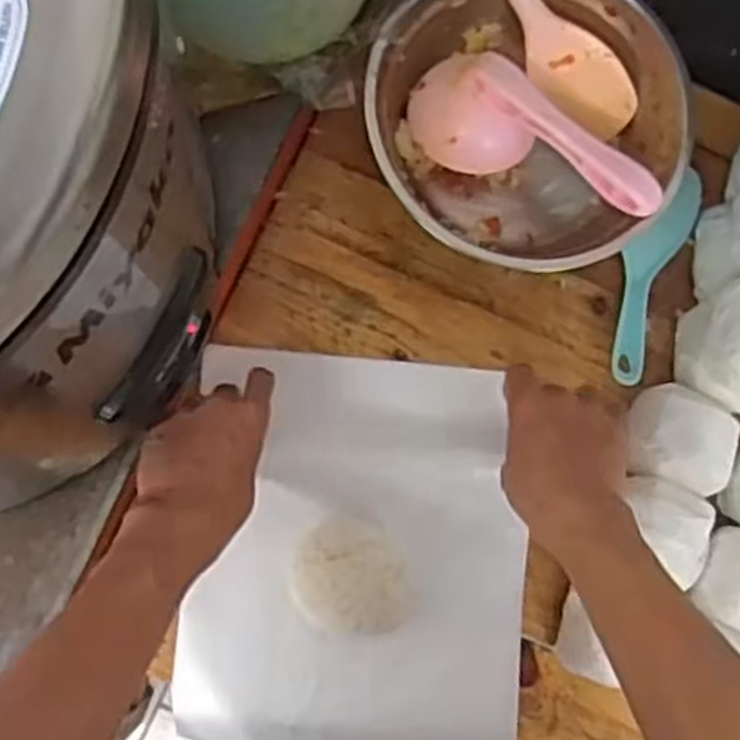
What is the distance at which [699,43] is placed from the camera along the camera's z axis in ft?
2.39

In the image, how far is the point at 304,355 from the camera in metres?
0.71

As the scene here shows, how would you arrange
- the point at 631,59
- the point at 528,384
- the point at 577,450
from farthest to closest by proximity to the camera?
the point at 631,59
the point at 528,384
the point at 577,450

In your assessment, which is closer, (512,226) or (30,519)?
(30,519)

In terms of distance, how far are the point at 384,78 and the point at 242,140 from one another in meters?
0.11

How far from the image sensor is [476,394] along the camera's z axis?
70.4 centimetres

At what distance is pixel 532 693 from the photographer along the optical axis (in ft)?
2.28

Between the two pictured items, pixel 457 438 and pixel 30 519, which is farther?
pixel 457 438

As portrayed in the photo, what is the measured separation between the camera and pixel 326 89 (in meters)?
0.69

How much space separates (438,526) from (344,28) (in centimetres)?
35.4

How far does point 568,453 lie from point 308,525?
0.694 feet

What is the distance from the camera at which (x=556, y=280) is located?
0.75 meters

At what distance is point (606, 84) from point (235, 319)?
0.33m

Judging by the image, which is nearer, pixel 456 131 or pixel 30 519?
pixel 30 519

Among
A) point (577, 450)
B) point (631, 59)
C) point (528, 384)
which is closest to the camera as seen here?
point (577, 450)

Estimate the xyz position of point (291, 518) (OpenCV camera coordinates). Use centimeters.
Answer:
(-5.8, 10.9, 70.2)

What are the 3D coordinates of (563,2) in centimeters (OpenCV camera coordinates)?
(14.4, -27.2, 73.0)

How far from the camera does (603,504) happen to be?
1.857ft

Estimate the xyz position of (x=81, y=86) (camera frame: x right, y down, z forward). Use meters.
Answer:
(-0.101, -0.099, 0.348)

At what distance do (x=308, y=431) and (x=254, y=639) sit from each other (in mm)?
157

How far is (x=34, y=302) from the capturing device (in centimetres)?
35.1

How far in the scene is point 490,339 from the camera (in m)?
0.73

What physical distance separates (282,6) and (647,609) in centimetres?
42.4
